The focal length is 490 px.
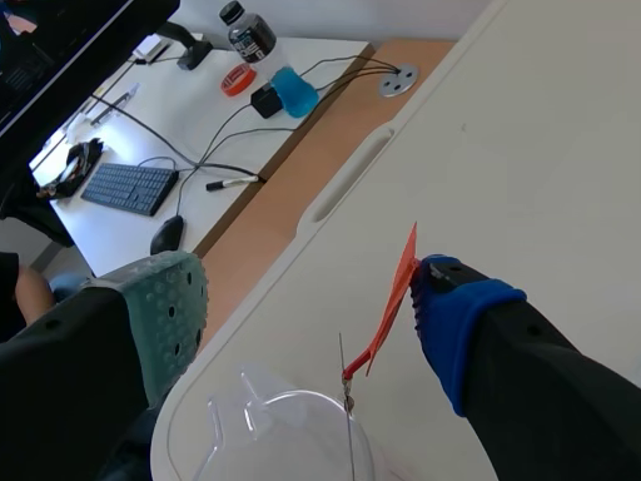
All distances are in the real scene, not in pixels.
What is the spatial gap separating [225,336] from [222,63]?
1081 mm

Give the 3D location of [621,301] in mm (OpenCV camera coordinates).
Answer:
(157, 31, 242)

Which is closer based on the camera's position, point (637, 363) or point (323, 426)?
point (637, 363)

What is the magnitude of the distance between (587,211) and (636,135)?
0.196 ft

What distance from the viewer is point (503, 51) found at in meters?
0.395

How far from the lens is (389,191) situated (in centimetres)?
37.8

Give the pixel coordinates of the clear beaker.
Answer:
(266, 465)

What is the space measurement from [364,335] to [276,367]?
72mm

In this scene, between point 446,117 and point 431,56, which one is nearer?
point 446,117

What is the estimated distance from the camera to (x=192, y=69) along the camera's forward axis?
4.639ft

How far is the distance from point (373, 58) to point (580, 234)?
0.733m

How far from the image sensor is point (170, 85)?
1.431 meters

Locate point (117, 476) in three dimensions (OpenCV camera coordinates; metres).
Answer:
(-0.431, 0.502, 1.042)

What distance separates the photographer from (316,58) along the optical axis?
1034 millimetres

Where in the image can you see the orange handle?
[391,298]

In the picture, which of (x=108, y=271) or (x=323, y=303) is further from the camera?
(x=108, y=271)

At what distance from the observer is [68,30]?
1120mm

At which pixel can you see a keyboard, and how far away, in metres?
[128, 188], 1.170 metres

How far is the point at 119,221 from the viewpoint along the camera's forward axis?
1123mm

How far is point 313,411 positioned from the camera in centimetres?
31.0
